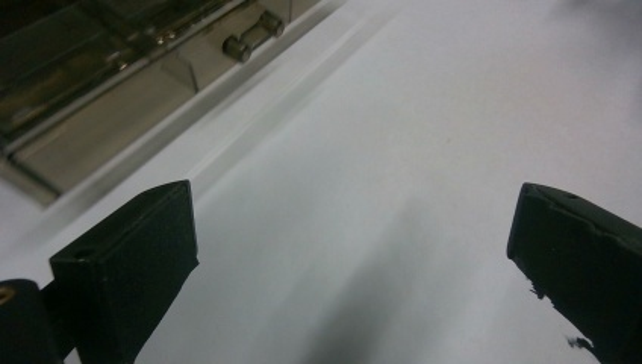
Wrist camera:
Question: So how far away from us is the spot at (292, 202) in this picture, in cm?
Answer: 16.8

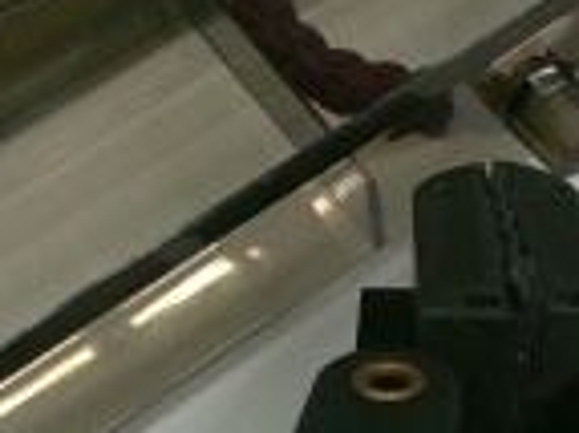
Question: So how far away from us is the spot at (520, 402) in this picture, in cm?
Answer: 7.6

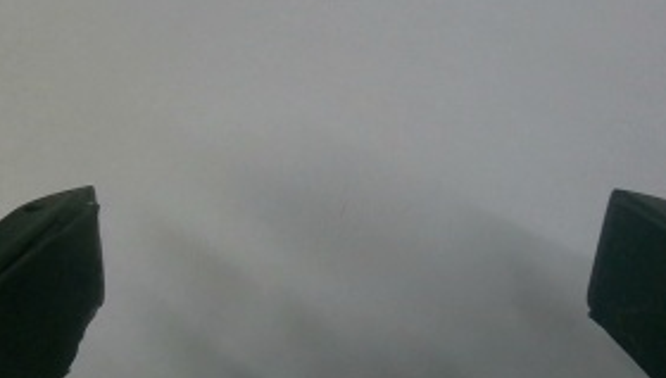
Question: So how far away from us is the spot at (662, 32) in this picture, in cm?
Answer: 19.0

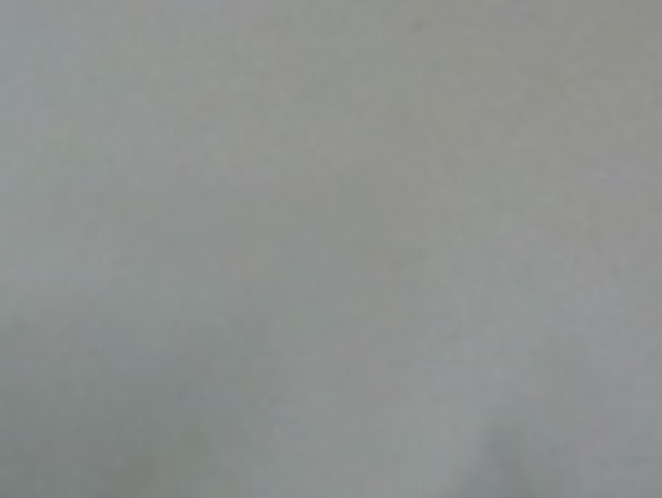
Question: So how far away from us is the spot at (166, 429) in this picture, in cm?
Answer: 13.7

